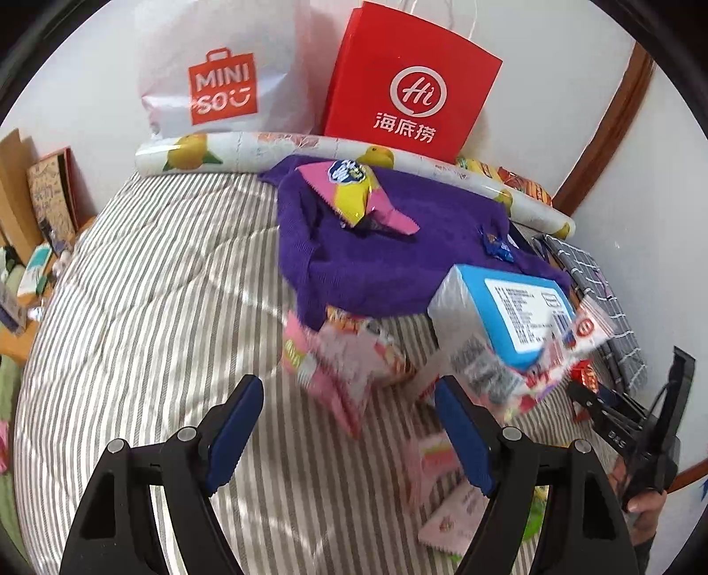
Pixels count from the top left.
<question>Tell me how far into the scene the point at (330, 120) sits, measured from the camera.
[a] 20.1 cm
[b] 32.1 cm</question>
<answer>b</answer>
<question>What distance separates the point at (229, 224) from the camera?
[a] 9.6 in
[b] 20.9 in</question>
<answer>a</answer>
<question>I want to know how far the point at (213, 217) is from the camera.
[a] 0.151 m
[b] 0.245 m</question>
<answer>b</answer>
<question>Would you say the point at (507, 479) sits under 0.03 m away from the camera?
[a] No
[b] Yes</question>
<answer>a</answer>
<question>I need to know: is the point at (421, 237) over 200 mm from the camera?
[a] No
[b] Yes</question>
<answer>b</answer>
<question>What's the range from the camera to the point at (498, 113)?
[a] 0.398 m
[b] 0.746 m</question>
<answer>a</answer>
